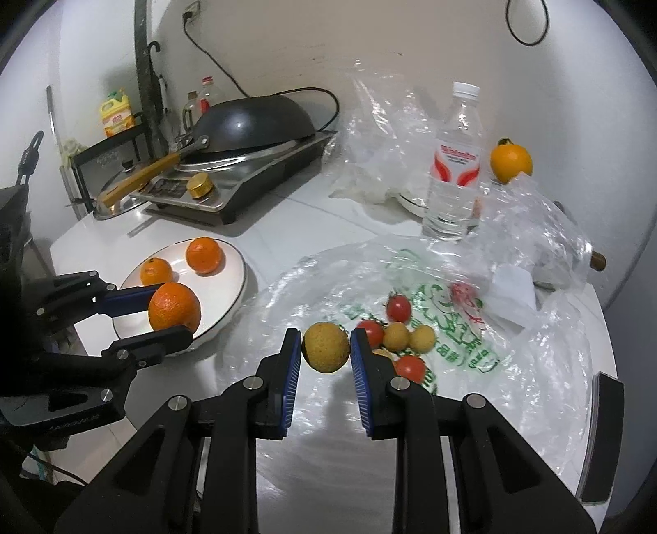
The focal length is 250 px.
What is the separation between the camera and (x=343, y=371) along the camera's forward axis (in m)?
0.207

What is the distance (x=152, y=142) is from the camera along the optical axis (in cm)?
82.0

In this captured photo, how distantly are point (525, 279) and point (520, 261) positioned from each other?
1.9cm

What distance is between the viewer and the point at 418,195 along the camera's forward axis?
35.5 centimetres

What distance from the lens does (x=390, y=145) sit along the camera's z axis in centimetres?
28.8

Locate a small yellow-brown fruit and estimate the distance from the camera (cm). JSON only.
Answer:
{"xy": [325, 347], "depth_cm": 11.2}

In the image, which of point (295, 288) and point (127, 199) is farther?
point (127, 199)

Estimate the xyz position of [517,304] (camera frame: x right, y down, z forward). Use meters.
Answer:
(0.185, 0.034, 0.190)

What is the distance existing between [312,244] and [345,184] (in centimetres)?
15.4

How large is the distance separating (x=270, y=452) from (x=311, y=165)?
0.595 m

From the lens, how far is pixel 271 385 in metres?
0.079

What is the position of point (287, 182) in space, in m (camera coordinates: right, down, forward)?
(-0.081, -0.184, 0.516)

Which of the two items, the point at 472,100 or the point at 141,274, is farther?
the point at 141,274

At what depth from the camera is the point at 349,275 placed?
24.2cm

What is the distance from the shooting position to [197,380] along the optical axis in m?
0.195

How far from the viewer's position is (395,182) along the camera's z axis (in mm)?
355

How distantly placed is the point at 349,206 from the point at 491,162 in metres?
0.318

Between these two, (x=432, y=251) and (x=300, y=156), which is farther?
(x=300, y=156)

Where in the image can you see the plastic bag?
(534, 370)
